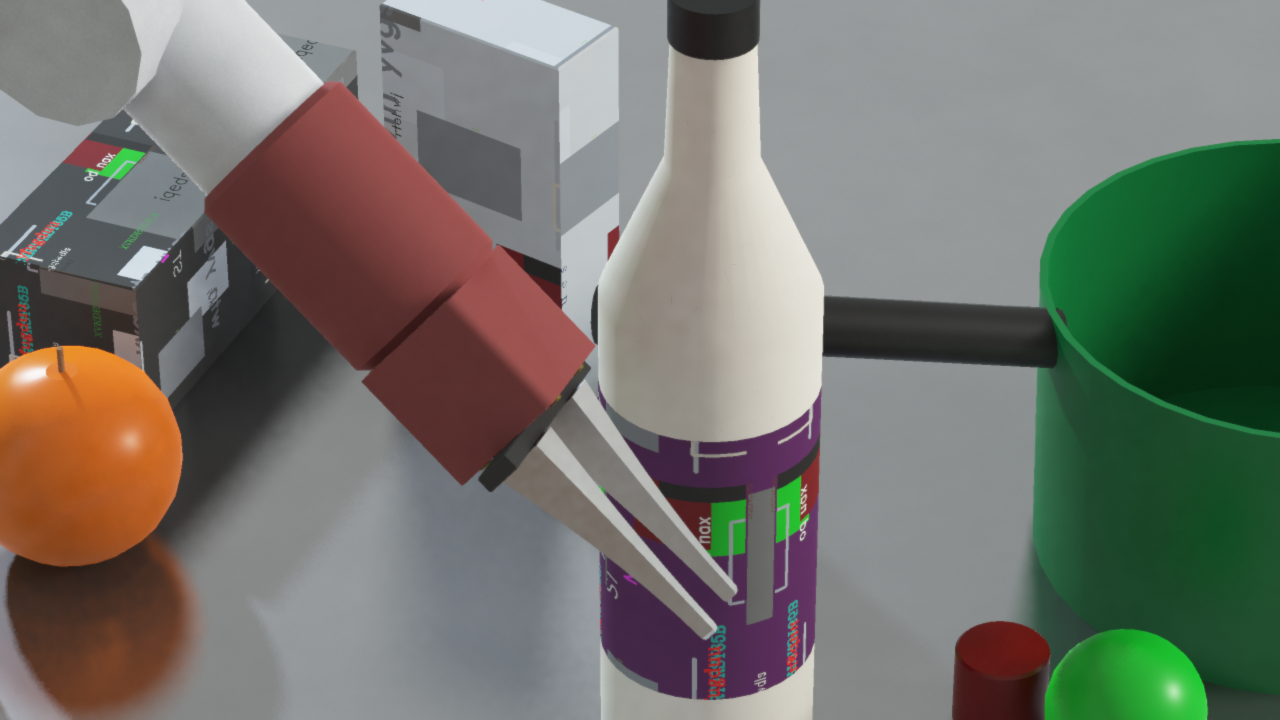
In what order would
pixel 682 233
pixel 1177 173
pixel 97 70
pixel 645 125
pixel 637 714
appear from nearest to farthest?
pixel 97 70, pixel 682 233, pixel 637 714, pixel 1177 173, pixel 645 125

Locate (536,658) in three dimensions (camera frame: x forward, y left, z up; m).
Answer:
(1.645, 0.038, -0.109)

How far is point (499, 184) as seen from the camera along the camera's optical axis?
1721 mm

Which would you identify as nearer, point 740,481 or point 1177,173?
point 740,481

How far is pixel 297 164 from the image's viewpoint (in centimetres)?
138.4

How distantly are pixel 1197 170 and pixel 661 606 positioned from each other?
314 mm

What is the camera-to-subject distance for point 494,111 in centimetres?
170.4

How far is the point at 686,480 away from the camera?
4.951 feet

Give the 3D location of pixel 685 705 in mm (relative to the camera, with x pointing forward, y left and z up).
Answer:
(1564, -16, -120)

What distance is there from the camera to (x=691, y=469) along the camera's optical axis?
4.941 ft

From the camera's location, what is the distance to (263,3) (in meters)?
2.037

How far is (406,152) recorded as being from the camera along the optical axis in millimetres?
1409

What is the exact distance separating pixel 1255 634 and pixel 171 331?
442 millimetres

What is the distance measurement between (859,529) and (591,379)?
0.435ft

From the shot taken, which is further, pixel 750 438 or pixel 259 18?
pixel 750 438

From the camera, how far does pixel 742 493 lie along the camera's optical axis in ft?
4.964

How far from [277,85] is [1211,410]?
0.515 metres
